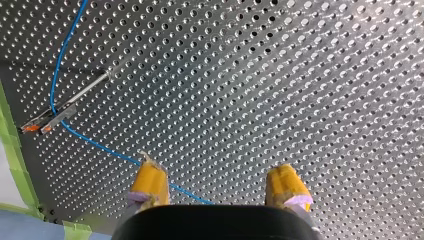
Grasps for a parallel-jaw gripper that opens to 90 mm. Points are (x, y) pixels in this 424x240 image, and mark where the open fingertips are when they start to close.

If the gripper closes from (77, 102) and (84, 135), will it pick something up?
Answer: No

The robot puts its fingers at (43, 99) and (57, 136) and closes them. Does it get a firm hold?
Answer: Yes

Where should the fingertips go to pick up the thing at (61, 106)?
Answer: [[44, 105], [55, 131]]

